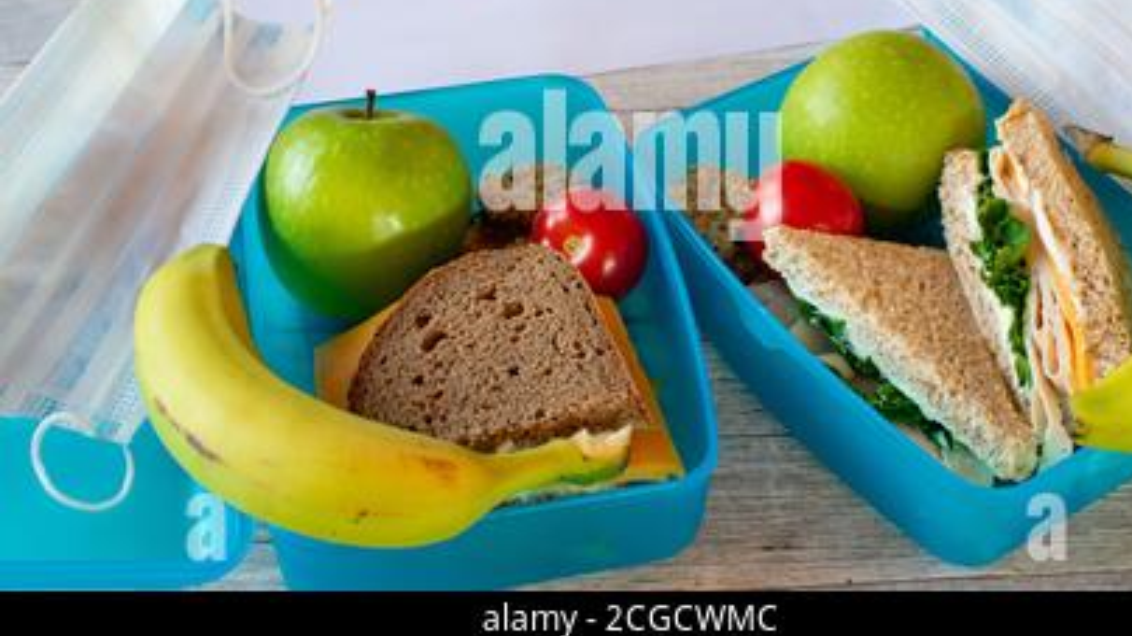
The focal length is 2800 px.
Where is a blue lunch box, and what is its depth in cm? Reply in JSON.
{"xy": [547, 519], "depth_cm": 90.1}
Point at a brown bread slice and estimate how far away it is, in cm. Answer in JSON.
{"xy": [497, 357], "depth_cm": 95.4}
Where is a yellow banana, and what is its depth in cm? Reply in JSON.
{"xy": [309, 432], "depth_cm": 85.9}
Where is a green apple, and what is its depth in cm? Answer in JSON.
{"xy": [362, 205], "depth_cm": 98.3}
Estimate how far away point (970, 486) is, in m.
0.903
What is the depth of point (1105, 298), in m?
0.951
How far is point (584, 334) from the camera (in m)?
0.960
